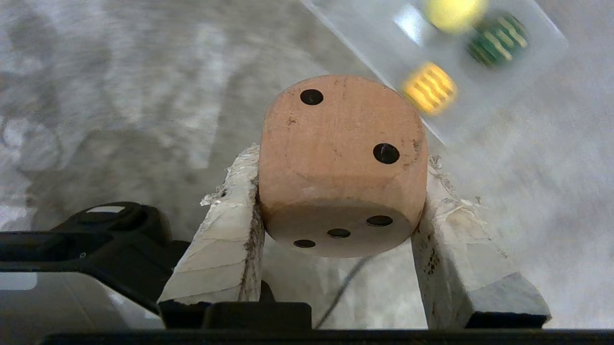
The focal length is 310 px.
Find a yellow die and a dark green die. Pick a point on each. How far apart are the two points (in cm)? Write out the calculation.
Yellow die: pixel (429, 89), depth ≈ 39.7 cm
Dark green die: pixel (500, 41), depth ≈ 38.1 cm
Difference in the image plane ≈ 10.0 cm
Depth difference = 39.7 - 38.1 = 1.6 cm
Straight-line distance = √(difference in the image plane² + depth difference²) = √(10.0² + 1.6²) = 10.1 cm
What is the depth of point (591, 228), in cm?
49.1
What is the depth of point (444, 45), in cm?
43.2
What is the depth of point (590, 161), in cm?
46.4
